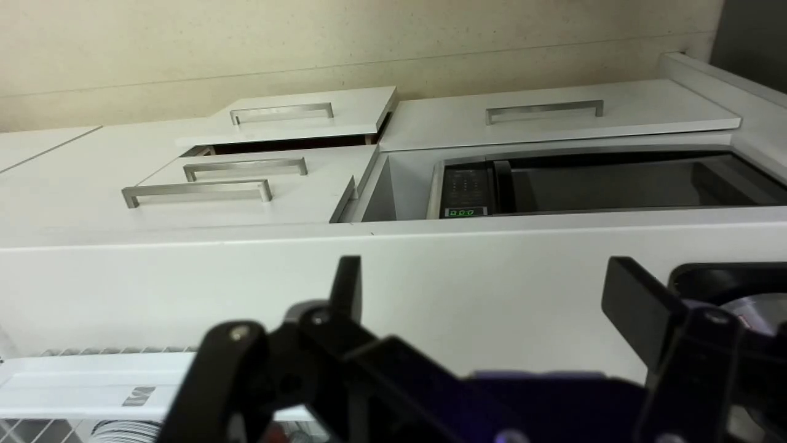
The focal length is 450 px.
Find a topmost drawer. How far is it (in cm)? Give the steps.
Position in the image: (652, 106)
Opposite edges: (388, 124), (713, 103)
Size in the image = sqrt((713 - 388)**2 + (124 - 103)**2) = 326 px
Real size ~ 71.4 cm
Distance = focal length * real size / size in the image = 450 * 71.4 / 326 = 98.6 cm
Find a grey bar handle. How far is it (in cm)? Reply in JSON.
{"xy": [591, 103], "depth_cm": 98.6}
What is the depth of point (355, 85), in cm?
144.2
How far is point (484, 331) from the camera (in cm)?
62.2
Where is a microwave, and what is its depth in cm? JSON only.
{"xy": [602, 179], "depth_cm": 81.0}
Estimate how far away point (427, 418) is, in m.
0.076
